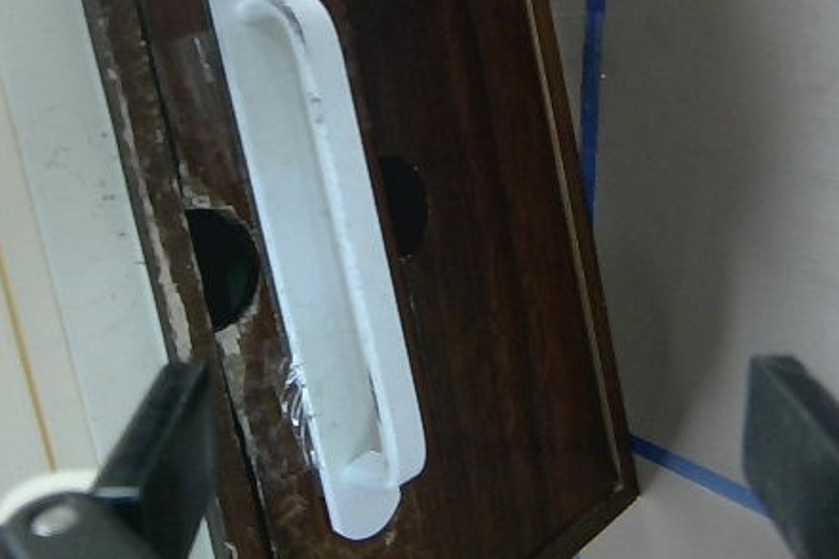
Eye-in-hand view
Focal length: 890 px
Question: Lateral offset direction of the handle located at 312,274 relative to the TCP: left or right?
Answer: left

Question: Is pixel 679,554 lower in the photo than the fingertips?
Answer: yes

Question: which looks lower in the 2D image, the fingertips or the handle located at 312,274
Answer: the fingertips

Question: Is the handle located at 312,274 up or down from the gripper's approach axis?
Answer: down

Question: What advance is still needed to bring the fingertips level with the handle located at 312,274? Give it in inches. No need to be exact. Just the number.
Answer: 5

